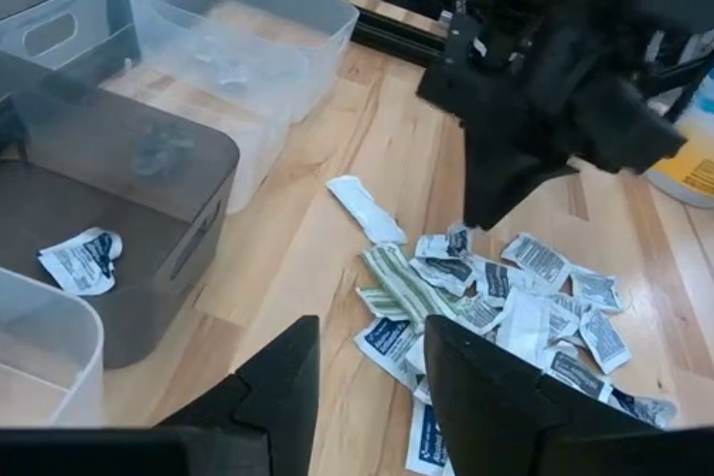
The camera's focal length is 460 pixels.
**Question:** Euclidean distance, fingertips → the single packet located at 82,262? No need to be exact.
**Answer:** Approx. 9 in

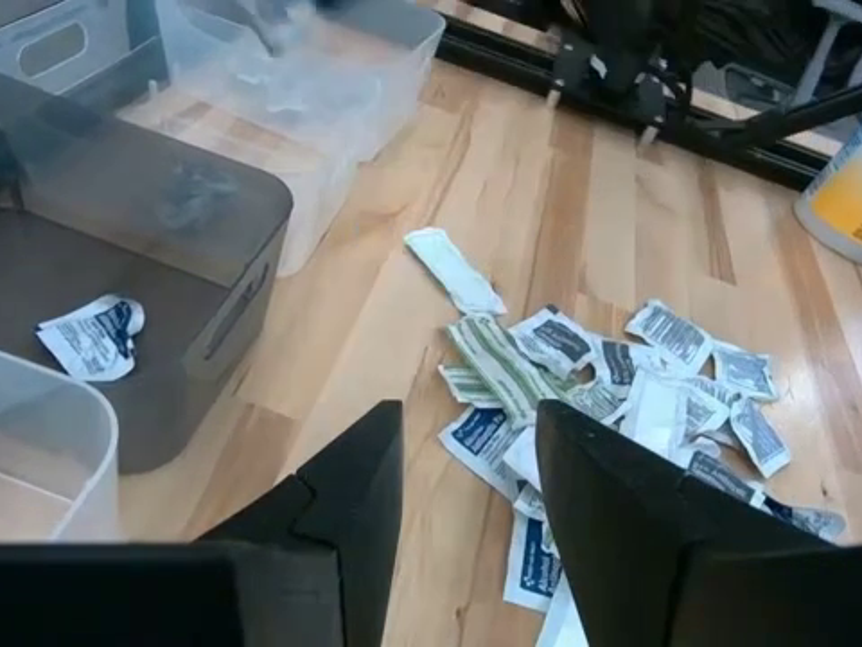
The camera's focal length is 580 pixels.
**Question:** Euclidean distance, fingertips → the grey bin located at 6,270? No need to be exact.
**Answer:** Approx. 12 in

